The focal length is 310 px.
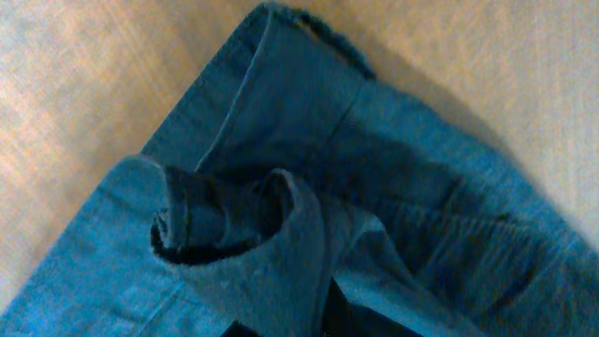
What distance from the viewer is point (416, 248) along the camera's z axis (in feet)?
0.617

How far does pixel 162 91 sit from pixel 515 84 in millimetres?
193

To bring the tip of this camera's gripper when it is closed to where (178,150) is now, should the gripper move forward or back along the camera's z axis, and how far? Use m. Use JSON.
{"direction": "forward", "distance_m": 0.032}

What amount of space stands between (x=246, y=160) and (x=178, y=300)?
7.5cm

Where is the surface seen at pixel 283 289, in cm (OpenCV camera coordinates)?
(-0.5, 3.0, 7.7)

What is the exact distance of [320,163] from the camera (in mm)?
152

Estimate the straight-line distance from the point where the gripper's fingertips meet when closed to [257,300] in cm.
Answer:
2.7

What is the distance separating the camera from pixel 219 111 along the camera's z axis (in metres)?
0.129

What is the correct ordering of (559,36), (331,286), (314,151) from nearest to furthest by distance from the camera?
(331,286), (314,151), (559,36)

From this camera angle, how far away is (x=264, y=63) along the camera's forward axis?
0.423 feet

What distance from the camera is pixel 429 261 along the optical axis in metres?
0.193

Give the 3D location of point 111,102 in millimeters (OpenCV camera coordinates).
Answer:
(-73, -26, 117)

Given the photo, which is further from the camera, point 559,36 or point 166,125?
point 559,36

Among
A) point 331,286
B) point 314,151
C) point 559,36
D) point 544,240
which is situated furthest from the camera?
point 544,240

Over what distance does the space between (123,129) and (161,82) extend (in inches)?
0.95

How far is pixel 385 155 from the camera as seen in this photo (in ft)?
0.539

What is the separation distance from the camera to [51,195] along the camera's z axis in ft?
0.389

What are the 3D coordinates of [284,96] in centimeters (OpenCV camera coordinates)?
(-0.7, -3.2, 13.6)

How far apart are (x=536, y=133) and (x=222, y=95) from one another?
0.197m

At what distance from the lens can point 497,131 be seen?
184 mm

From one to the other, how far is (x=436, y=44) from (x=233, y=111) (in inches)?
4.35

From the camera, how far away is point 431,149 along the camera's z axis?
171 millimetres

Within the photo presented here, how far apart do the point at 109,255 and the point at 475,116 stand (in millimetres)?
201

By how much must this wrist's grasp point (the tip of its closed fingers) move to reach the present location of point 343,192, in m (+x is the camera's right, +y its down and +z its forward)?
(0.024, -0.022, 0.066)

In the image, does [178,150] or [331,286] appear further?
[178,150]

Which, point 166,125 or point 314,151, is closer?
point 166,125

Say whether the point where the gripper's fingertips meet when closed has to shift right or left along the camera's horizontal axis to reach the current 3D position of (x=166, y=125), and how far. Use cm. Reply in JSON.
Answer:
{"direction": "left", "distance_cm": 5.4}
